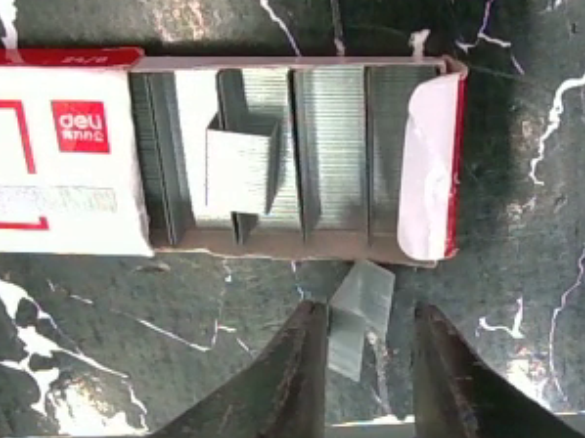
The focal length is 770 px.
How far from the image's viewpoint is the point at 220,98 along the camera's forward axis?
0.145m

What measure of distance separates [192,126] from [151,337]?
0.058 metres

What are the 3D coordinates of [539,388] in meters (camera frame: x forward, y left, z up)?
(0.173, -0.057, -0.040)

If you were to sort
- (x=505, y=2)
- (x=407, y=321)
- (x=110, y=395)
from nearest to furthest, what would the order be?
(x=505, y=2) < (x=407, y=321) < (x=110, y=395)

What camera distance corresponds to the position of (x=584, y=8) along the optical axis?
0.433 ft

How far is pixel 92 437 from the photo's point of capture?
0.200 metres

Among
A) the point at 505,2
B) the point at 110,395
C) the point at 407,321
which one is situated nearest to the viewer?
the point at 505,2

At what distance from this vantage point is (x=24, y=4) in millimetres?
149

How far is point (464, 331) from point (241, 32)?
8.0 cm

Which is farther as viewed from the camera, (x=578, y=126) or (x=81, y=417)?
(x=81, y=417)

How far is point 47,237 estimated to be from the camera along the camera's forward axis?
6.23 inches

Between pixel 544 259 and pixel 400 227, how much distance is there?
0.035 metres

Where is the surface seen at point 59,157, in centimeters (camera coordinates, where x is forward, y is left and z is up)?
(14.9, 4.3, 1.1)

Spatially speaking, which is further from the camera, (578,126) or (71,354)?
(71,354)

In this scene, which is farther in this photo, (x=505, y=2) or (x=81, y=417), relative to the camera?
(x=81, y=417)

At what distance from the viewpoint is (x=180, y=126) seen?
0.147 m

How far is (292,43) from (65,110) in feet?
0.141

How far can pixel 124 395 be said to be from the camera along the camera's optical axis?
19.2cm

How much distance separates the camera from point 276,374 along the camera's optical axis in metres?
0.107

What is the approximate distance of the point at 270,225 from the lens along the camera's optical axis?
0.157m

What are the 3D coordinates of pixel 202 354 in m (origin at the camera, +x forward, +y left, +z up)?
(0.182, 0.021, -0.032)

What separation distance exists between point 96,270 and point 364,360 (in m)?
0.063

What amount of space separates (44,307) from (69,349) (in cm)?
1.2
